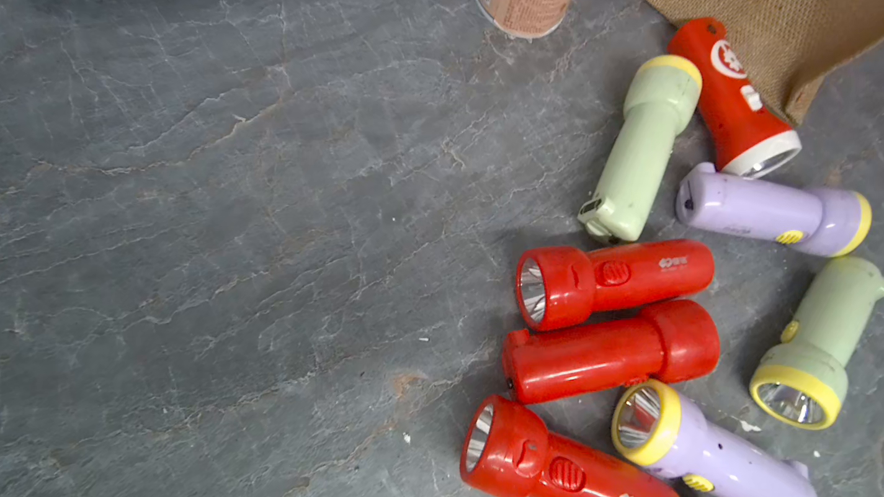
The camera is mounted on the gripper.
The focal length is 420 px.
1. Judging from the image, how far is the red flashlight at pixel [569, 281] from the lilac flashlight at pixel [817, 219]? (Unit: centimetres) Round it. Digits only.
19
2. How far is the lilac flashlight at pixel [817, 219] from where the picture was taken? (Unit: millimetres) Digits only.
281
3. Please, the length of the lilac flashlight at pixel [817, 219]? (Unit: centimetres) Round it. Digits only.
12
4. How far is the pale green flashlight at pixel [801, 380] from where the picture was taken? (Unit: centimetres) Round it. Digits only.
25
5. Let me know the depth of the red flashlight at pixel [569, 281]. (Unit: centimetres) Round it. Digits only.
23
